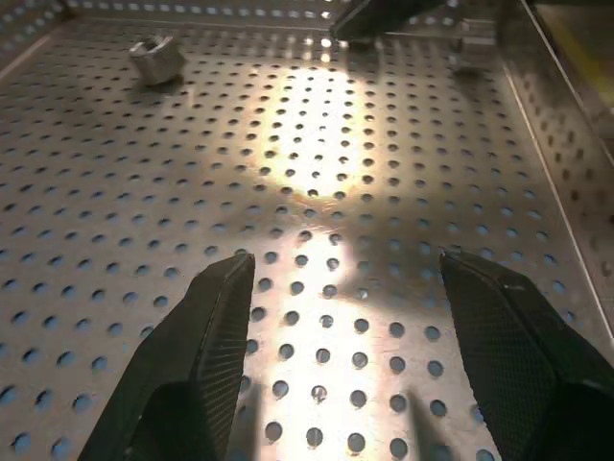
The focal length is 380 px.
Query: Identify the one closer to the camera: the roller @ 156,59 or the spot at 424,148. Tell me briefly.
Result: That would be the spot at 424,148.
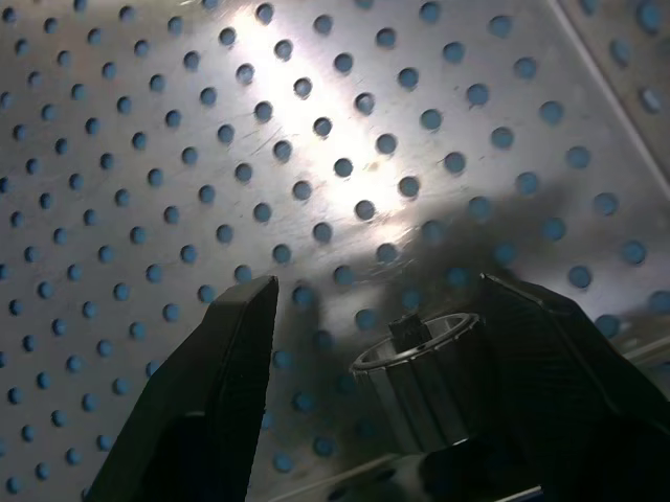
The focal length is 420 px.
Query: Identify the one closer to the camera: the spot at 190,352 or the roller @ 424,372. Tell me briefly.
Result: That would be the spot at 190,352.
